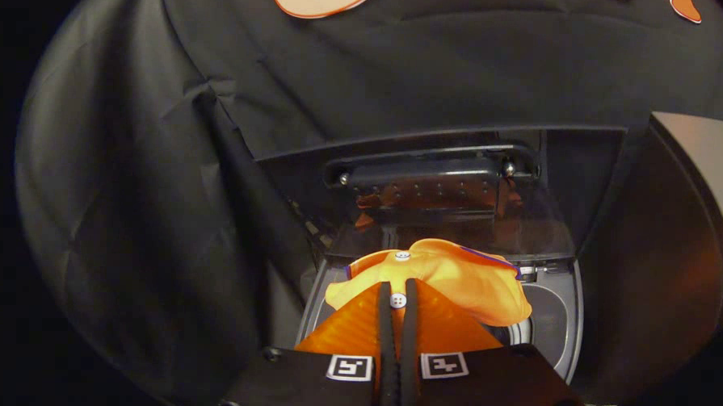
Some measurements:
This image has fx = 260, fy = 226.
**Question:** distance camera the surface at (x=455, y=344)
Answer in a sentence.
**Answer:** The surface at (x=455, y=344) lies at roughly 3.3 inches from the camera.

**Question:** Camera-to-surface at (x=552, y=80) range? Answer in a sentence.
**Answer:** The estimated depth of the surface at (x=552, y=80) from the camera is 15.1 inches.

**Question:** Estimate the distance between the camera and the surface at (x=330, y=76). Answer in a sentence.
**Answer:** The distance between the lens and the surface at (x=330, y=76) is 22.9 inches.

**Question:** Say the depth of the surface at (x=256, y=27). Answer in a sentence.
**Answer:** Relative to the camera, the surface at (x=256, y=27) sits at a depth of 19.6 inches.

